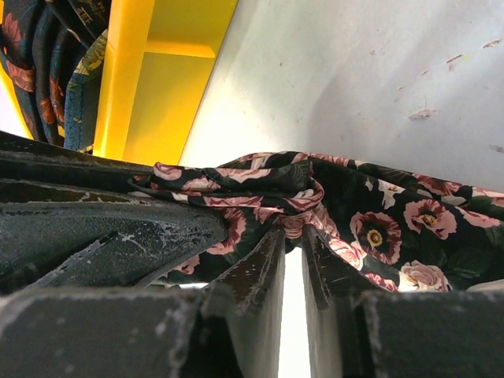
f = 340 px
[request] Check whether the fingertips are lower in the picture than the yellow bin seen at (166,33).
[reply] yes
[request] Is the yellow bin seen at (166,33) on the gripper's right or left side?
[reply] left
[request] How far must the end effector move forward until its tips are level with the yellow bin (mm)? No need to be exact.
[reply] 70
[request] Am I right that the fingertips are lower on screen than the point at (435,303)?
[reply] no
